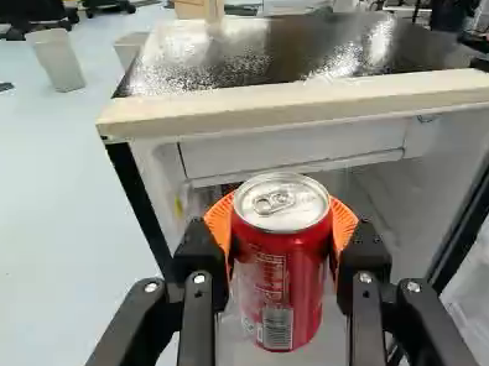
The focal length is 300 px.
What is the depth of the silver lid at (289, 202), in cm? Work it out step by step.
True size ≈ 5.2 cm
Endpoints: (234, 202), (328, 202)
Apparent size = 328 - 234 = 94 px
Depth = focal length * true size / apparent size = 300 * 5.2 / 94 = 16.6 cm
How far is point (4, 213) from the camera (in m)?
1.22
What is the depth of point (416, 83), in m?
0.32
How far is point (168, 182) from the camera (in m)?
0.34
